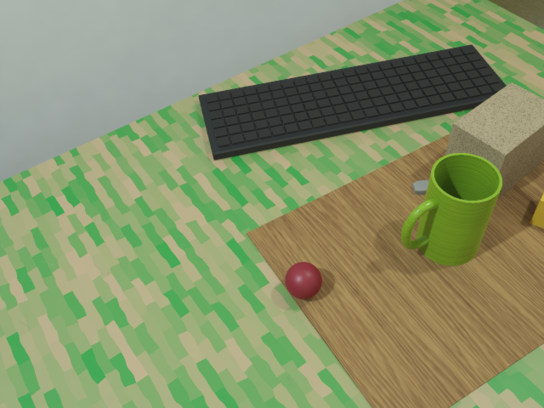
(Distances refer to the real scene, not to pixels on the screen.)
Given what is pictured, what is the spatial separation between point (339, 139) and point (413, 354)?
1.061ft

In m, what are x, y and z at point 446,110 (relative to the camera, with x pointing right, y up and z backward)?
(0.245, 0.131, -0.802)

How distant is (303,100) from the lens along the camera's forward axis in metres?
0.816

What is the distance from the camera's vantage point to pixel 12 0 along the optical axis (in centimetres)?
72.9

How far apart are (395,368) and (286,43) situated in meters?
0.677

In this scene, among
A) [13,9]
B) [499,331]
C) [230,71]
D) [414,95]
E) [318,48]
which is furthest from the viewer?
[230,71]

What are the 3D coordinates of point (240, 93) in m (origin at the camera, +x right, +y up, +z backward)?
(-0.046, 0.160, -0.833)

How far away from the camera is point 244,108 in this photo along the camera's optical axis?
0.812 metres

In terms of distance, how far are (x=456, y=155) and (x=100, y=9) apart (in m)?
0.529

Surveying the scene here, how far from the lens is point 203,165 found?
0.765 m

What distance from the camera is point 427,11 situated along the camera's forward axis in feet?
3.226

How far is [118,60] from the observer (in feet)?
2.861

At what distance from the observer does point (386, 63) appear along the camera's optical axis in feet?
2.837

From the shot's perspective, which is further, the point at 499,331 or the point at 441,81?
the point at 441,81

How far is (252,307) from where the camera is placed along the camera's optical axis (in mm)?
619

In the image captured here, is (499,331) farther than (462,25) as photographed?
No

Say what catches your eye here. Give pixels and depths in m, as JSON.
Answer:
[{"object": "box", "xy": [503, 133], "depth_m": 0.642}, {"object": "ball", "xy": [303, 280], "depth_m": 0.593}]

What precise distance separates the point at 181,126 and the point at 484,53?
1.594 feet
